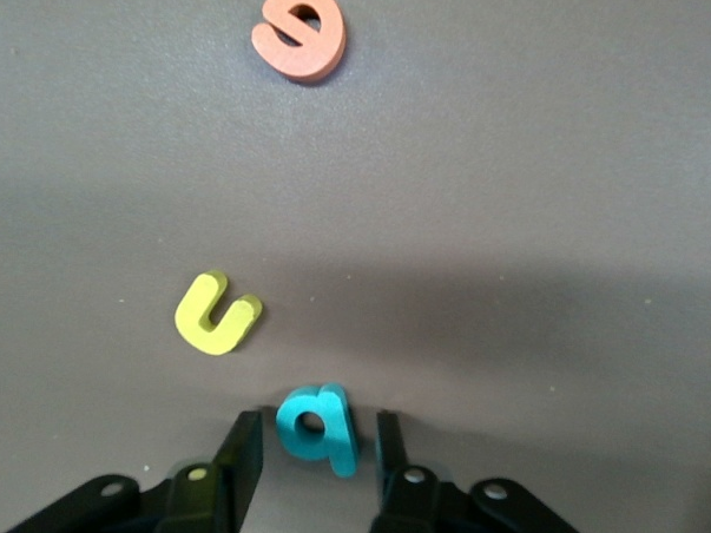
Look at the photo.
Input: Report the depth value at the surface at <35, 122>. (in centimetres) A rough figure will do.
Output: 15 centimetres
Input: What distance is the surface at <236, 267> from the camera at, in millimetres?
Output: 154 millimetres
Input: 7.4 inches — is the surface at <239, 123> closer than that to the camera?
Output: Yep
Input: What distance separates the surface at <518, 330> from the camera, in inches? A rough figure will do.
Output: 6 inches
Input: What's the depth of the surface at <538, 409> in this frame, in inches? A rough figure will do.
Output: 6 inches
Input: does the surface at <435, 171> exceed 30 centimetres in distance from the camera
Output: Nope
